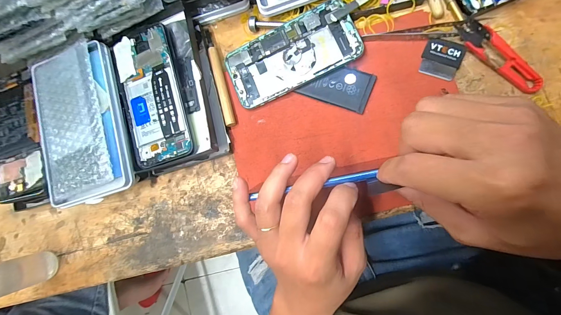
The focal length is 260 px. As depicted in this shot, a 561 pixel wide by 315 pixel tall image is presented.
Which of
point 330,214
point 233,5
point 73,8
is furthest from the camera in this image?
point 233,5

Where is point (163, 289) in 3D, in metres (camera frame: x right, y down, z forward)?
(-0.450, 0.511, 1.020)

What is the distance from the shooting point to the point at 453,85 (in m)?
0.284

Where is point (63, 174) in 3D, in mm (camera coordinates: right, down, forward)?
(-242, 19, 295)

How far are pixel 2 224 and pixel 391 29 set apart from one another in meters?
0.549

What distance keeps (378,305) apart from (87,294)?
24.77 inches

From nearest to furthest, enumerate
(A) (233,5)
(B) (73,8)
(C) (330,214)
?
(C) (330,214) → (B) (73,8) → (A) (233,5)

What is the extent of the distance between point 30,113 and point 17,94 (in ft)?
0.127

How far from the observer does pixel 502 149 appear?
13.4 centimetres

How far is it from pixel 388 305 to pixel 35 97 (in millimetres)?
485

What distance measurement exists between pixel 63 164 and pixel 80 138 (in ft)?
0.125

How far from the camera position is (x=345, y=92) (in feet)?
0.967

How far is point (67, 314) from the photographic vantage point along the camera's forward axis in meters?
0.566

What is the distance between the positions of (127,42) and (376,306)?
42.3 centimetres

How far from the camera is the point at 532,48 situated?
0.278 m

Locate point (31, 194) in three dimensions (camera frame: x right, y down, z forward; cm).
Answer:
(-29.8, 4.4, 31.6)

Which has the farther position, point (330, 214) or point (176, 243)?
point (176, 243)

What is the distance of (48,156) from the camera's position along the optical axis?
1.000 ft

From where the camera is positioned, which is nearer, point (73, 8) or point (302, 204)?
point (302, 204)

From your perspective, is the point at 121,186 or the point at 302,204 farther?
the point at 121,186

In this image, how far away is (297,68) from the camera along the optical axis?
30.4cm

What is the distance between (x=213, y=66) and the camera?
318 millimetres

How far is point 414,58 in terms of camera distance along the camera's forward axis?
0.948 feet
